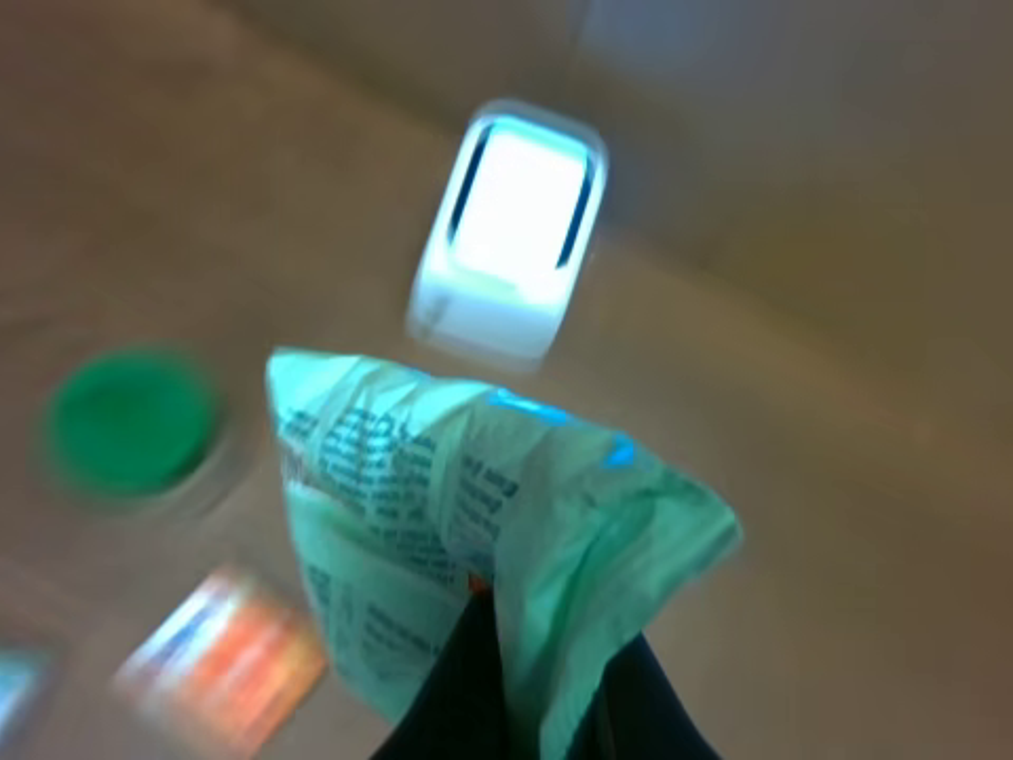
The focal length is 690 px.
the depth move for the lit white scanner to reach the pale green packet, relative to the camera, is closer
the on-screen vertical direction for getting the pale green packet to the lit white scanner is up
